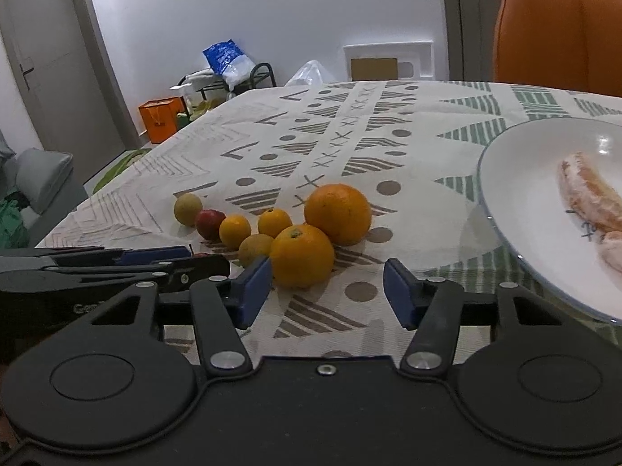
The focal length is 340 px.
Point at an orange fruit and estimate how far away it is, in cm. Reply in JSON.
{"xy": [338, 208], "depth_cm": 20.0}
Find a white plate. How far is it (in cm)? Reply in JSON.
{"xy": [523, 202], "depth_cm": 20.0}
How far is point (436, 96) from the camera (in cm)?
39.0
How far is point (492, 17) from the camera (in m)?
1.26
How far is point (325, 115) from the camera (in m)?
0.40
